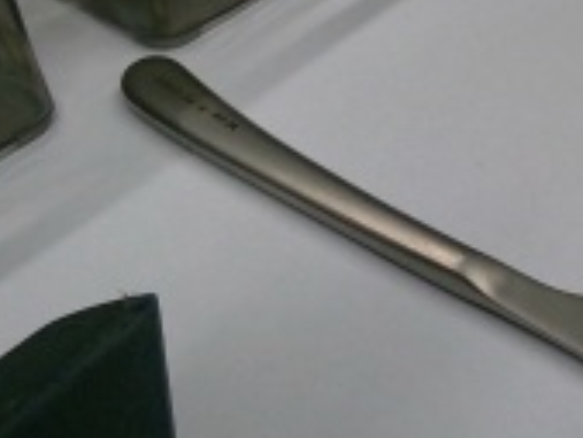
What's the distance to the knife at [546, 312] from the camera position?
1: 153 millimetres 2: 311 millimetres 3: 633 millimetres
1: 153 millimetres
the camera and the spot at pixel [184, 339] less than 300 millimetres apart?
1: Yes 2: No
1: Yes
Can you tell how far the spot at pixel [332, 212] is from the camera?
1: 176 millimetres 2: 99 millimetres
1: 176 millimetres
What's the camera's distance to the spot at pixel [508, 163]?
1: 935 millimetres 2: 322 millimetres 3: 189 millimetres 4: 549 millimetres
3: 189 millimetres
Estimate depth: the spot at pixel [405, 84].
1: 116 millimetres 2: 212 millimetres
2: 212 millimetres
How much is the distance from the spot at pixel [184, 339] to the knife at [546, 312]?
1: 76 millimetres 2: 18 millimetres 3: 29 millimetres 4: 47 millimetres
1: 76 millimetres
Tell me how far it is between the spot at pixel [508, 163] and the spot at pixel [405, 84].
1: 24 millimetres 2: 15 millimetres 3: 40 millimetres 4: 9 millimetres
3: 40 millimetres
